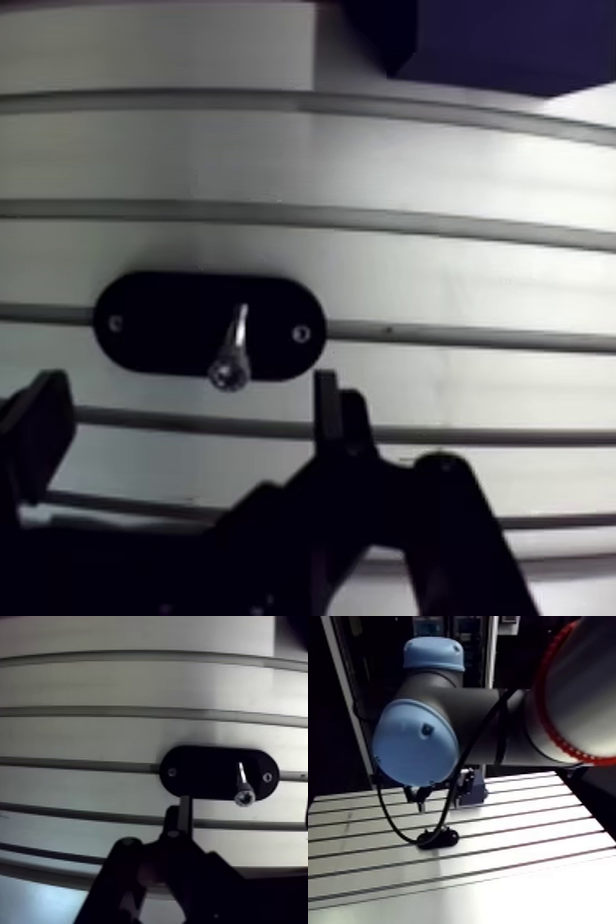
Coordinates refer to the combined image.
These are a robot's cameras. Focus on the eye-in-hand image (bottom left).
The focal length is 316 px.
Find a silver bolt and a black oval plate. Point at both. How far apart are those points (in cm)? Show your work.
Silver bolt: at (243, 786), depth ~ 23.0 cm
Black oval plate: at (199, 771), depth ~ 26.6 cm
Offset across the image ~ 3.3 cm
Depth offset = 26.6 - 23.0 = 3.6 cm
Straight-line distance = sqrt(offset across the image**2 + depth offset**2) = sqrt(3.3**2 + 3.6**2) = 4.9 cm
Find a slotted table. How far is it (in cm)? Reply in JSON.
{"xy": [55, 730], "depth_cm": 27.0}
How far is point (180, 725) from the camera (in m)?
0.269
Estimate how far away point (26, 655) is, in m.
0.252
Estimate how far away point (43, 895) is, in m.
0.301
